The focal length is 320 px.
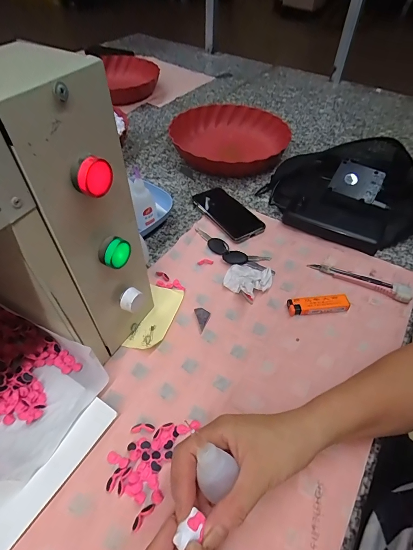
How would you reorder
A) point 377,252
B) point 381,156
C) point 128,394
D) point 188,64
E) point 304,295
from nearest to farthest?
1. point 128,394
2. point 304,295
3. point 377,252
4. point 381,156
5. point 188,64

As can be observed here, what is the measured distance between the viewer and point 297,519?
0.909ft

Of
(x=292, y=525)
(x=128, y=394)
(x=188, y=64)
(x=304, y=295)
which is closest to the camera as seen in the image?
(x=292, y=525)

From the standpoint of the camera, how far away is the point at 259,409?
1.143 ft

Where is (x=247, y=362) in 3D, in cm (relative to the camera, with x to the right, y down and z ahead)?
(5.0, 10.6, 38.1)

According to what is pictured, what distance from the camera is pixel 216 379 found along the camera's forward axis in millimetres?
367

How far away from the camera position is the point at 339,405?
11.24 inches

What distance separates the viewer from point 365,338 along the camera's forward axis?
0.404m

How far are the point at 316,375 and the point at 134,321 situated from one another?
0.758ft

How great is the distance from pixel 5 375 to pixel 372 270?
1.616ft

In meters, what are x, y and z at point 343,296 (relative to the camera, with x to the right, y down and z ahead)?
(0.187, 0.030, 0.430)

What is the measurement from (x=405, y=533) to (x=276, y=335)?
0.224 m

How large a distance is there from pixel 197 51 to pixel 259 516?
1.398 m

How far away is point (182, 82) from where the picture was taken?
3.642 feet

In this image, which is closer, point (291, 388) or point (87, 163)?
point (87, 163)

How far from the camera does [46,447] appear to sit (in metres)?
0.305

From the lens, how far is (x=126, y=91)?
0.899 meters

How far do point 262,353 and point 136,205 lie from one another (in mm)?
298

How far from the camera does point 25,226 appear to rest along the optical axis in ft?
0.733

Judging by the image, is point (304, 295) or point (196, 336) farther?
point (304, 295)

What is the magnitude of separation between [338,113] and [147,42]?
0.839 meters

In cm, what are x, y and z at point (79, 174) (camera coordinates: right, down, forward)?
(-8.8, -6.9, 23.0)
